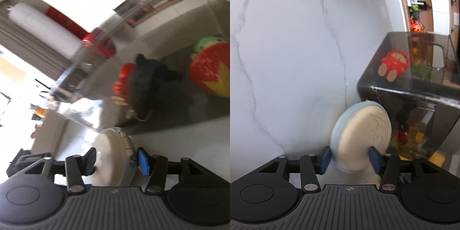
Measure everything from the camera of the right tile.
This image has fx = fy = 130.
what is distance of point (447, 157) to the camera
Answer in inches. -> approximately 146.6 inches
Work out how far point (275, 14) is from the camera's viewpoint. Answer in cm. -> approximately 7.8 centimetres
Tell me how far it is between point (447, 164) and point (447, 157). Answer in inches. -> approximately 10.5 inches
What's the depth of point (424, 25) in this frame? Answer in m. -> approximately 1.212 metres
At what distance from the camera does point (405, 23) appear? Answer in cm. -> approximately 115.6 centimetres
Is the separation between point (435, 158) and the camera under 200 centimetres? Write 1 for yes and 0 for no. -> 1
